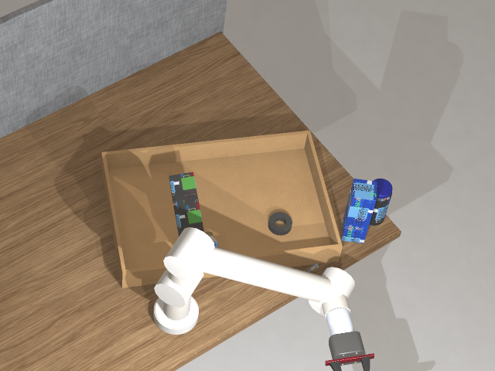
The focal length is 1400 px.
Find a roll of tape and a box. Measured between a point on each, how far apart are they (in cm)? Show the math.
Roll of tape: pixel (280, 218), depth ~ 390.0 cm
Box: pixel (359, 210), depth ~ 376.9 cm
Difference in the image plane ~ 21.1 cm
Depth difference = 390.0 - 376.9 = 13.1 cm
Distance = sqrt(difference in the image plane**2 + depth difference**2) = sqrt(21.1**2 + 13.1**2) = 24.8 cm
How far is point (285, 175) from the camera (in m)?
4.003
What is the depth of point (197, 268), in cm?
340.3
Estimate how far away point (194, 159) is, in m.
4.002
